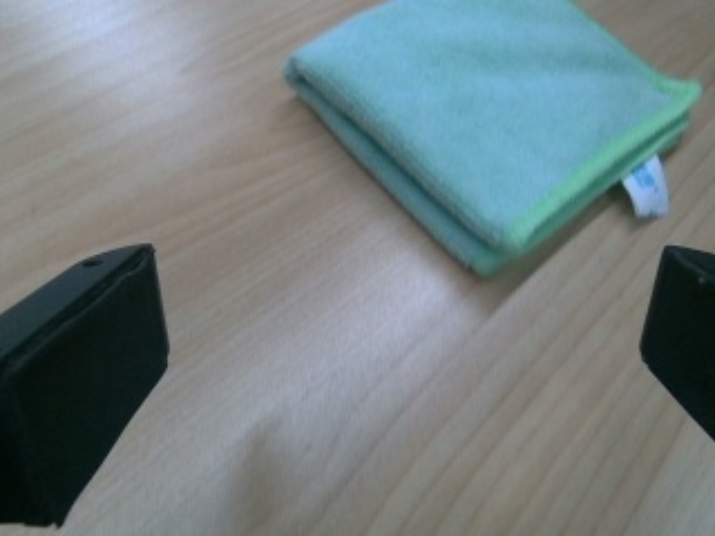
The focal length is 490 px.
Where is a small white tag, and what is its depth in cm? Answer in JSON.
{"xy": [644, 184], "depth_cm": 17.7}
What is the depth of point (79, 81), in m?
0.21
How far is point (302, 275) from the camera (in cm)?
16.6
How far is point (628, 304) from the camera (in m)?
0.16
